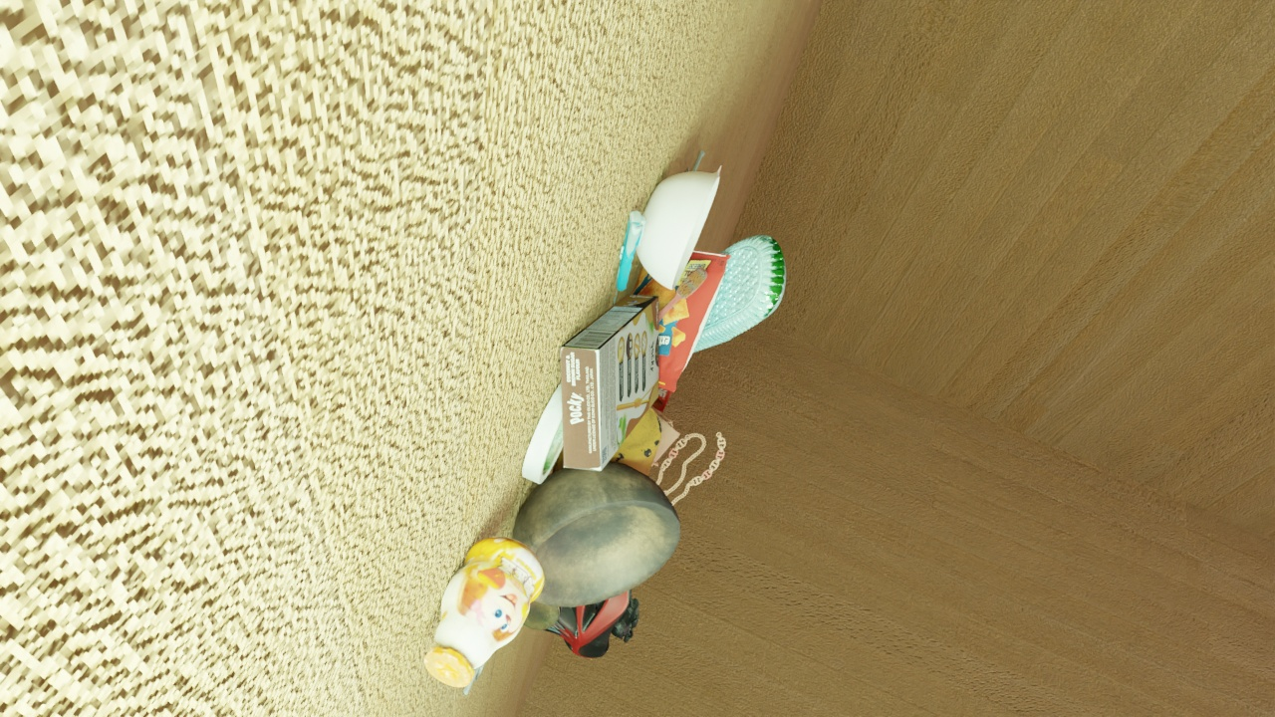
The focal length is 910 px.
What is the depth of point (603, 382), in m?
0.781
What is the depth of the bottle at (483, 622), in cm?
65.7
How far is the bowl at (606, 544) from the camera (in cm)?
87.6
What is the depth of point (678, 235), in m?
0.838
